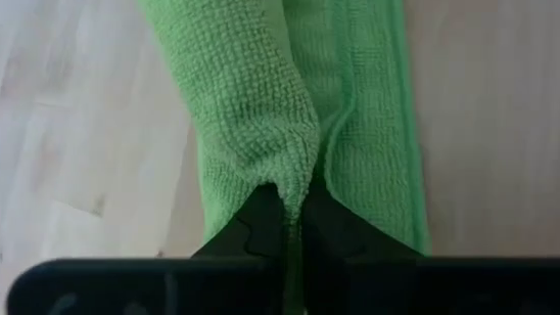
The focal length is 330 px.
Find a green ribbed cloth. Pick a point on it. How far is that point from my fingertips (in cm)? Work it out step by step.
Where the fingertips would meet: at (285, 192), depth ~ 11.0 cm
Green ribbed cloth: at (276, 17), depth ~ 11.3 cm
Ahead = object depth - fingertip depth = 11.3 - 11.0 = 0.3 cm
Right of the fingertips ~ -0.3 cm
Down from the fingertips ~ -5.9 cm
Distance = sqrt(ahead**2 + right**2 + down**2) = sqrt(0.3**2 + (-0.3)**2 + (-5.9)**2) = 5.9 cm
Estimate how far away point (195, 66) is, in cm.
10.4
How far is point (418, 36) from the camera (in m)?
0.125
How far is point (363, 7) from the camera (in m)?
0.130
